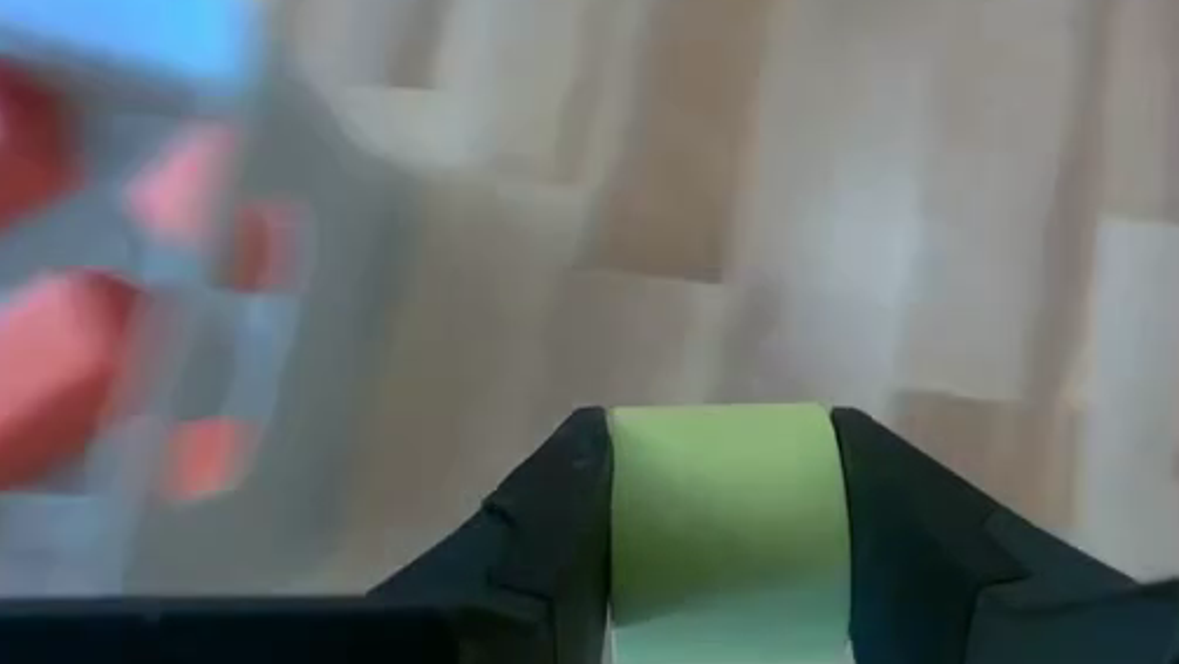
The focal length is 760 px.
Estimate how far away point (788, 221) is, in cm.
18.9
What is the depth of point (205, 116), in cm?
21.1
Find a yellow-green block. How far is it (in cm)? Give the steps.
Pixel: (727, 496)
Edge pixels: (613, 539), (847, 535)
Size in pixels = √((847 − 613)² + (539 − 535)²) = 234 px
Actual size ≈ 2.7 cm
Distance = focal length × actual size / size in pixels = 760 × 2.7 / 234 = 8.8 cm
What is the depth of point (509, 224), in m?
0.20
